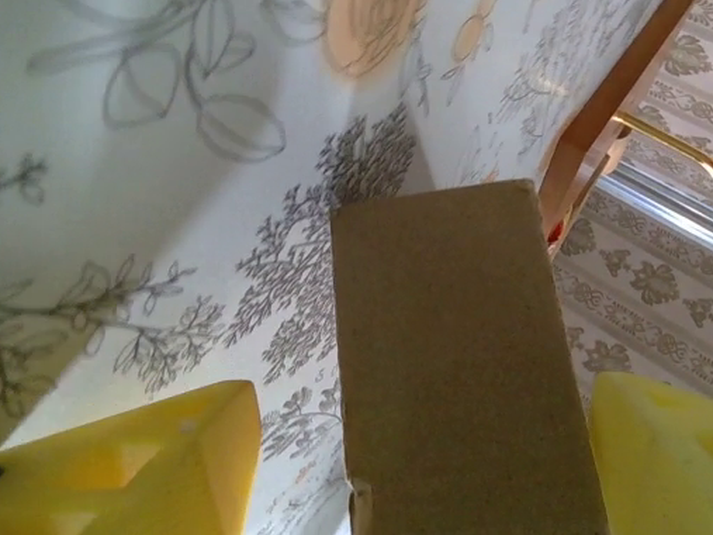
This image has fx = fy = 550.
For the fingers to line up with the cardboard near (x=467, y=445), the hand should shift 0.3 inches right.
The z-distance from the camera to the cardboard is 3.5 inches.
